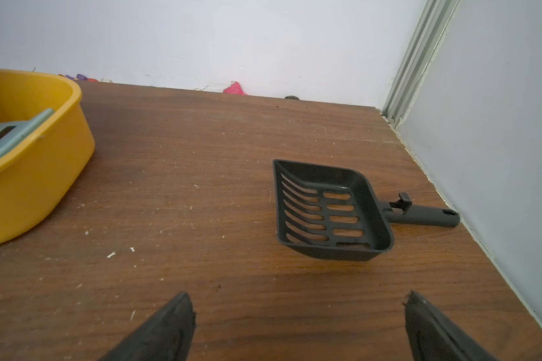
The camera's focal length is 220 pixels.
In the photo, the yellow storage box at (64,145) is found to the left of the gripper.
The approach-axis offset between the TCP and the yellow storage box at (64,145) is 4.8 inches.
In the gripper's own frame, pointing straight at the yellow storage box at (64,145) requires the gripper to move up.
